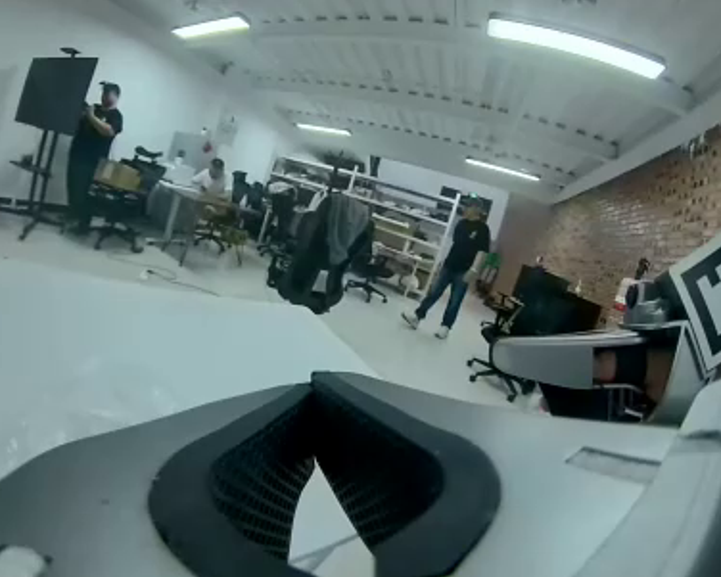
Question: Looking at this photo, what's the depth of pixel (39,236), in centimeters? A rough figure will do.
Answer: 154 centimeters

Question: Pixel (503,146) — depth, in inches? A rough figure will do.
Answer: 148 inches

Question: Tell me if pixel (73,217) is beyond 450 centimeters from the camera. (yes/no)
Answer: No

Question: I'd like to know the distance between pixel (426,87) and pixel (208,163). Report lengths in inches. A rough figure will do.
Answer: 119 inches

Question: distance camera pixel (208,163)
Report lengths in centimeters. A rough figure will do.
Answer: 331 centimeters

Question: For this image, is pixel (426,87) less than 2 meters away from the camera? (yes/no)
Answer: No

